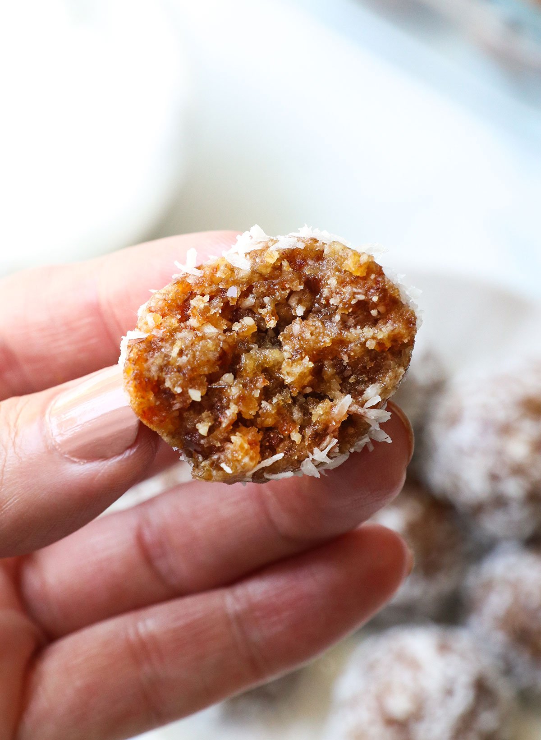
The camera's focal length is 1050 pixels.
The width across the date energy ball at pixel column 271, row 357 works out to 41 mm.
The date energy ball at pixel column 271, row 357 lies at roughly 146 mm from the camera.
